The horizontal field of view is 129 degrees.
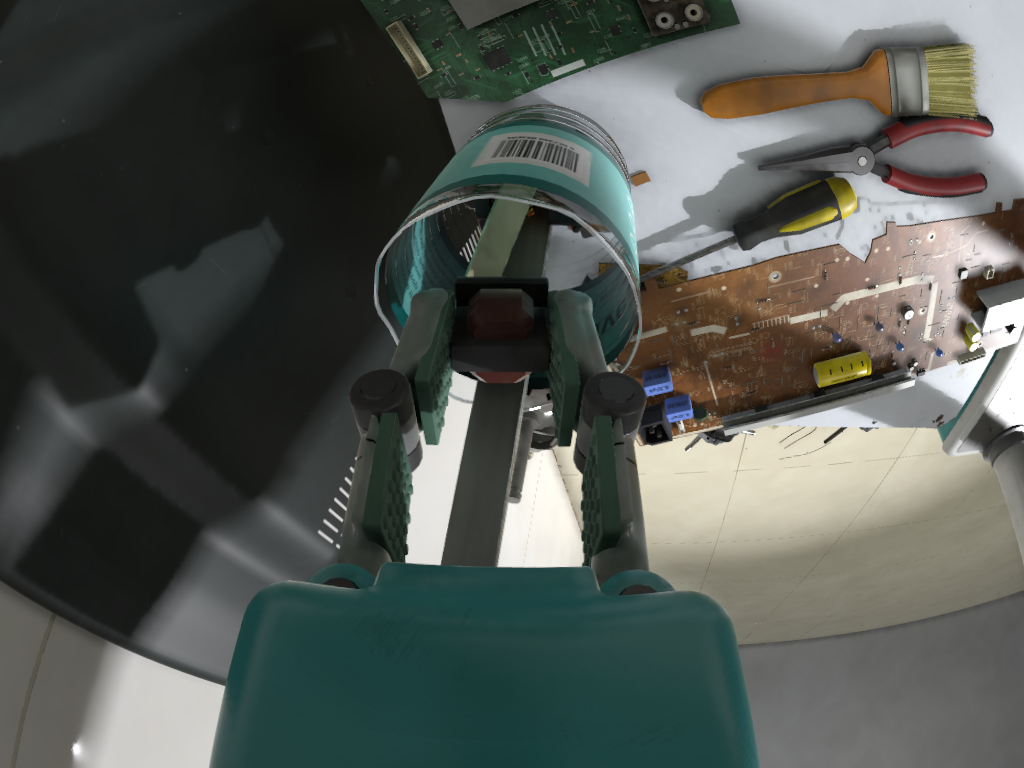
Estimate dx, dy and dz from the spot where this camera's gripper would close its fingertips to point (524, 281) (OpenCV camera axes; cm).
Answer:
(0.7, -2.2, 0.5)

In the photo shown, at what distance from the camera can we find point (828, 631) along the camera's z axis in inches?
79.64

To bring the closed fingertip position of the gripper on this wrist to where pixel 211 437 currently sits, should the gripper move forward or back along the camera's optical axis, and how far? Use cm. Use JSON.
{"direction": "forward", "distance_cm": 2.6}

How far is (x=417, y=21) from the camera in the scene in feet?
0.563

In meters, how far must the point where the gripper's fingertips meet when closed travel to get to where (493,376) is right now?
0.011

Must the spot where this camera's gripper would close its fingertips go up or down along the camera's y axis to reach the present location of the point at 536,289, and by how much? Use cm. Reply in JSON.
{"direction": "up", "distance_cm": 1.9}

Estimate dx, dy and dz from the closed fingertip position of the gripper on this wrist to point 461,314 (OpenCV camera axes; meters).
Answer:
(-0.013, -0.011, 0.007)

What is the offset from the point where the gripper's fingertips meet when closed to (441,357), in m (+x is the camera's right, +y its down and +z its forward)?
(-0.015, 0.004, -0.016)

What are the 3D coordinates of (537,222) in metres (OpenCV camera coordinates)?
(0.012, -0.074, 0.199)

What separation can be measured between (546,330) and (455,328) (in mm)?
28

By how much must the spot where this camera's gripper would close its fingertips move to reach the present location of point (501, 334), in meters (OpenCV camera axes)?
(0.000, -0.004, -0.004)

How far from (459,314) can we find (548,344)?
1.24 inches

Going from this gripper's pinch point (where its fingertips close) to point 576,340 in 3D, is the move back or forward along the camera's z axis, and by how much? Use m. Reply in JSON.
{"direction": "back", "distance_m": 0.019}

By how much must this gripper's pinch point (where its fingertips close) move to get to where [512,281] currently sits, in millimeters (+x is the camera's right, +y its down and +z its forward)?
(4, -22, 5)

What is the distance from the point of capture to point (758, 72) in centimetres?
16.3

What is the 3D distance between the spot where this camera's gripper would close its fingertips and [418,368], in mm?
34

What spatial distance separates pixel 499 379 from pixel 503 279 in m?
0.032

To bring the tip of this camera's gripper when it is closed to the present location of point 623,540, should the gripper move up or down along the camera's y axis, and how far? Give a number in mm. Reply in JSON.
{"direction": "down", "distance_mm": 40}

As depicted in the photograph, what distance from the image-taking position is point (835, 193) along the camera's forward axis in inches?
7.12

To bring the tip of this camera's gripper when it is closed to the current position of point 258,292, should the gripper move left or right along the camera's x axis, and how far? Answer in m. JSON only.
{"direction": "left", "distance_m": 0.113}
